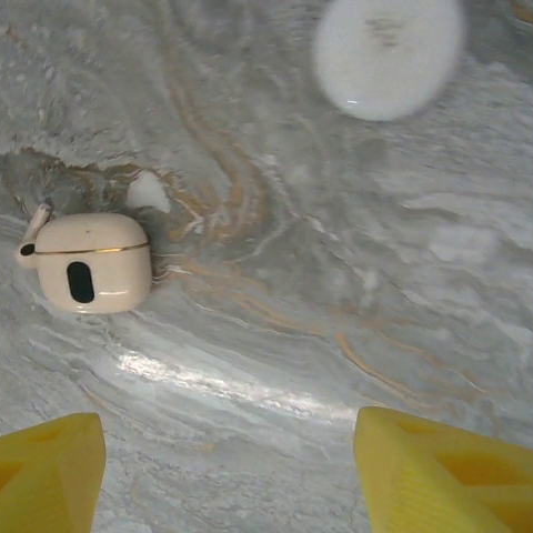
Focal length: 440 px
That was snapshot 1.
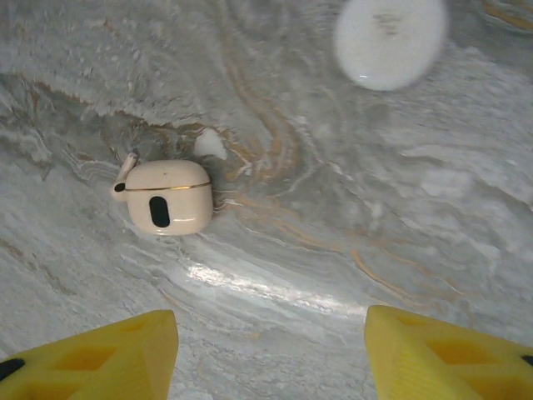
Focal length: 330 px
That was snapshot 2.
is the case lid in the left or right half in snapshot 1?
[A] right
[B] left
B
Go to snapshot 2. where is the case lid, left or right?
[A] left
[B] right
A
